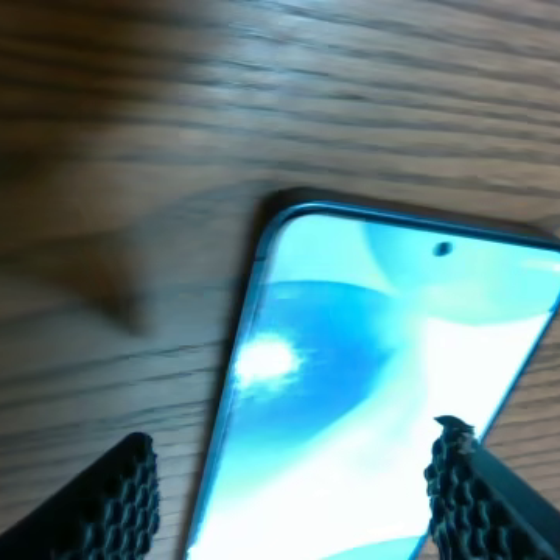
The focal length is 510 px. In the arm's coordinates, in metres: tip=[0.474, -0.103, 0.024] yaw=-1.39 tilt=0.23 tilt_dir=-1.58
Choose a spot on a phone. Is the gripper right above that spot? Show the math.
Phone: pixel (405, 297)
Going straight down, the gripper lands at: (252, 380)
Offset right in the picture ≈ 0.034 m
Offset up in the picture ≈ 0.018 m
Picture right, in the arm's axes = (cos(yaw), sin(yaw)) = (cos(-1.39), sin(-1.39)) = (0.180, -0.984)
Picture up, in the arm's axes = (-sin(yaw), cos(yaw)) = (0.984, 0.180)
Move = offset right × picture right + offset up × picture up = 0.034 × (0.180, -0.984) + 0.018 × (0.984, 0.180) = (0.024, -0.030) m
New position = tip + move = (0.474, -0.103) + (0.024, -0.030) = (0.498, -0.133) m
Distance to move = √(0.024² + (-0.030)²) = 0.038 m
Lined up (within 0.02 m)? 0.038 ≥ 0.02, so no
